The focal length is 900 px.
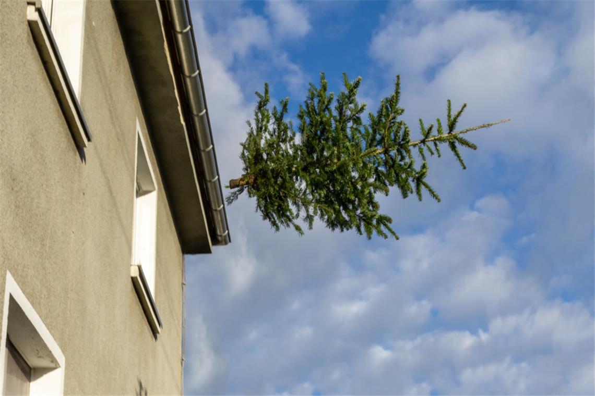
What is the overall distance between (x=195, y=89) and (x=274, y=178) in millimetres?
1685

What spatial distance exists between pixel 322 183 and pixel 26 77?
5.18 m

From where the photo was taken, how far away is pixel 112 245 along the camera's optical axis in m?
6.45

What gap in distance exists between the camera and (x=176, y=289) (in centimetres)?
1045

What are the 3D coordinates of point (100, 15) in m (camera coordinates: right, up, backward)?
(-1.45, 1.35, -6.66)

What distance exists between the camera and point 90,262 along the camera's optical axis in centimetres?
566

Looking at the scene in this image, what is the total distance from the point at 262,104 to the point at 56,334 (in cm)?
528

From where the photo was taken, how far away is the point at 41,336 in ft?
14.5

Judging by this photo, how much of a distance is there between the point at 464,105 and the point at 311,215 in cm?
215

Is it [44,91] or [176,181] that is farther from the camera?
[176,181]

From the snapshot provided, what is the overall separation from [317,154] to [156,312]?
2.37 metres

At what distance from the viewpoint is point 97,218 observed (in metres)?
5.97

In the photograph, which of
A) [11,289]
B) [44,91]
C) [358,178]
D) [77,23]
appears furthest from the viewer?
[358,178]

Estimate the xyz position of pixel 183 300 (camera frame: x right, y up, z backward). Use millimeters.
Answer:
(-1389, -1255, -11031)

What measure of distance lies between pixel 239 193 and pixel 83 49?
4327 mm

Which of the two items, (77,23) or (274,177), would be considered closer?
(77,23)

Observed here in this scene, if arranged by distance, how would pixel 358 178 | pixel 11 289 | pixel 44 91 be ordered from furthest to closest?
1. pixel 358 178
2. pixel 44 91
3. pixel 11 289

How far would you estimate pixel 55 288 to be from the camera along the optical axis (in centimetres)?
471

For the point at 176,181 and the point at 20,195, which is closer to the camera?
the point at 20,195

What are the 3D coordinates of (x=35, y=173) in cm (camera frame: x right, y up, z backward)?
(-129, 12, -443)

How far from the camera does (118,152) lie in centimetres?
687

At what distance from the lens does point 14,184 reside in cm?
408

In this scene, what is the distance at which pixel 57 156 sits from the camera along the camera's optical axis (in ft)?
16.2
